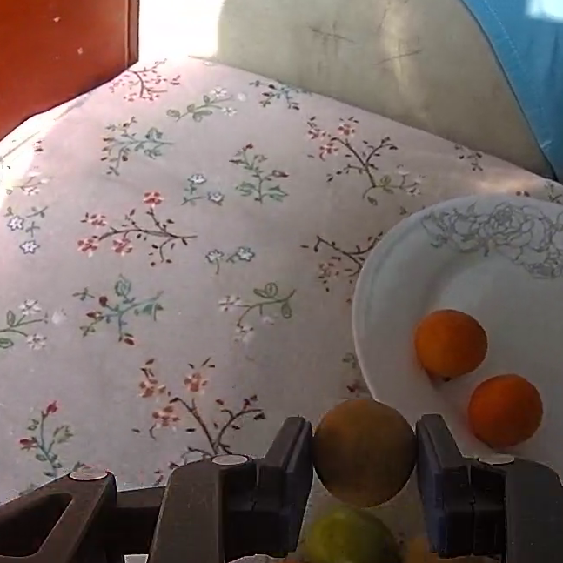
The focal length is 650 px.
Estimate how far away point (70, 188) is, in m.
0.33
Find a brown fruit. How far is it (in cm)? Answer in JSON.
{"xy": [365, 442], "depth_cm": 13.8}
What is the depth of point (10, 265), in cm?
28.6
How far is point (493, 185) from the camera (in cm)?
38.6
